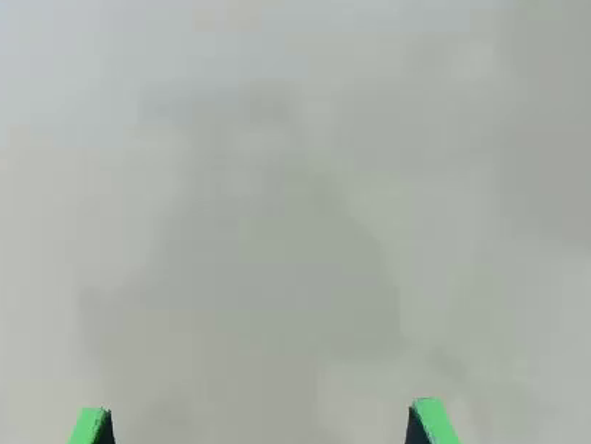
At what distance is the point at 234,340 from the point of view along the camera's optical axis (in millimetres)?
249

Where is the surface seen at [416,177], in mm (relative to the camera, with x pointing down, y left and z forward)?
(-23, -62, 263)

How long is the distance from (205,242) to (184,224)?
0.01m

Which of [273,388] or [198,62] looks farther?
[198,62]

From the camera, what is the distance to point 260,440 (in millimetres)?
238

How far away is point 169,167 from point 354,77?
0.360 feet

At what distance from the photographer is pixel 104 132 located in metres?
0.28

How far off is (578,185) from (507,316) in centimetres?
8.4

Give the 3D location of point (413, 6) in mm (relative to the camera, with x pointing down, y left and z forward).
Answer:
(-126, -70, 285)

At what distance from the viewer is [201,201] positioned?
0.27 m

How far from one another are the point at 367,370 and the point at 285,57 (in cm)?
17.1

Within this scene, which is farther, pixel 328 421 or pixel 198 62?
pixel 198 62

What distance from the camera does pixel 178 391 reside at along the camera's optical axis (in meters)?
0.24

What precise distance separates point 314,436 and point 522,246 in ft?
0.46

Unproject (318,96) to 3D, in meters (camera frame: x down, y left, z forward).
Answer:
(-0.067, -0.013, 0.275)

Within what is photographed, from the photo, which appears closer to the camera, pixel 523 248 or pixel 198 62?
pixel 523 248

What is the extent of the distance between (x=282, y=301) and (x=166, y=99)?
5.01 inches

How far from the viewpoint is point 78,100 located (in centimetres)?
28.2

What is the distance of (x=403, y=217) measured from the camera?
0.26 meters

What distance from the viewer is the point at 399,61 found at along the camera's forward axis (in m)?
0.28

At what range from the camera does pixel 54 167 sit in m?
0.27
